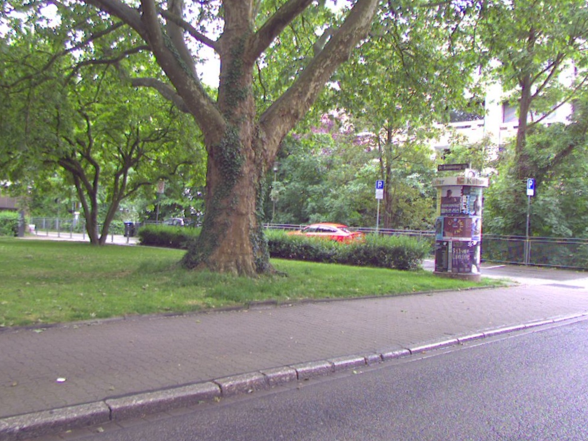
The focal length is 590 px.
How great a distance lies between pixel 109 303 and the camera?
856 centimetres

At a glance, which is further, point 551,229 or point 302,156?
point 302,156

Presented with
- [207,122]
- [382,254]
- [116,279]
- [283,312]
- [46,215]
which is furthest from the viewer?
[46,215]

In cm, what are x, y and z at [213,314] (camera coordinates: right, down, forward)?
(-125, 137, 896)

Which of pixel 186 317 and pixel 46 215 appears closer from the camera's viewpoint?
pixel 186 317

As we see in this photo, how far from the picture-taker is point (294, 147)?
36.8 metres

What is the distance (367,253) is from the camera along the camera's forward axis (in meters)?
21.8

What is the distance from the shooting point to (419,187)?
3440 cm

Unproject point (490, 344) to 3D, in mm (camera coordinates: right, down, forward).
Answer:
(2728, 1682, 8701)

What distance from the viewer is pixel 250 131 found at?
1245cm

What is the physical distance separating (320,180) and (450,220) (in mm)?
18723

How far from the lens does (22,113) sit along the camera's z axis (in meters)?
17.4

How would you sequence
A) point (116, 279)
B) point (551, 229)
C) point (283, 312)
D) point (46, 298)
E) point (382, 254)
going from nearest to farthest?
point (46, 298), point (283, 312), point (116, 279), point (382, 254), point (551, 229)

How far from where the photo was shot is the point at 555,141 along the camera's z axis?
27485 millimetres

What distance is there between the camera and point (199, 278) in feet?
36.2

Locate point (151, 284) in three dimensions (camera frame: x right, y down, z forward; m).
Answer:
(-2.60, 1.12, 10.53)

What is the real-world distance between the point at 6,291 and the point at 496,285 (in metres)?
12.3

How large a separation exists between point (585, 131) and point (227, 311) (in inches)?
842

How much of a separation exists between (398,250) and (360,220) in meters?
15.7

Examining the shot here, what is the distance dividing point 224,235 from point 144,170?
2015cm

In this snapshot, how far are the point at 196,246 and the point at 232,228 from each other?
2.72 feet

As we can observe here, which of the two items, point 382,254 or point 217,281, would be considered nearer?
point 217,281

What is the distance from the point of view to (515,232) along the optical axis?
87.9ft
